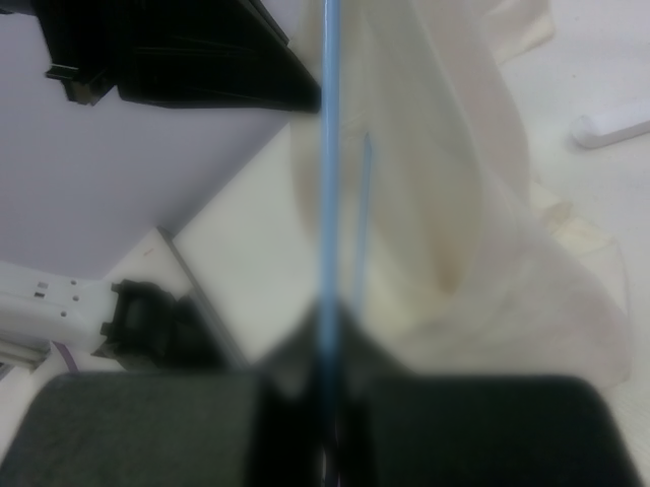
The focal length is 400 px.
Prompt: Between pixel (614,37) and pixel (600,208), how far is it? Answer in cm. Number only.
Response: 25.5

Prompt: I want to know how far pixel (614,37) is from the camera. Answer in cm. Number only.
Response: 48.9

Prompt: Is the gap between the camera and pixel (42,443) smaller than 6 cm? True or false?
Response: true

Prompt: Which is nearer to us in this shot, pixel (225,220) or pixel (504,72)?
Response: pixel (504,72)

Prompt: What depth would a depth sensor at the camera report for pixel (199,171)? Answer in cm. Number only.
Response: 71.5

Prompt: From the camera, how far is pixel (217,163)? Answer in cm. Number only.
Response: 72.8

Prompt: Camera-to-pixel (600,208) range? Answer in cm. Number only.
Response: 39.4

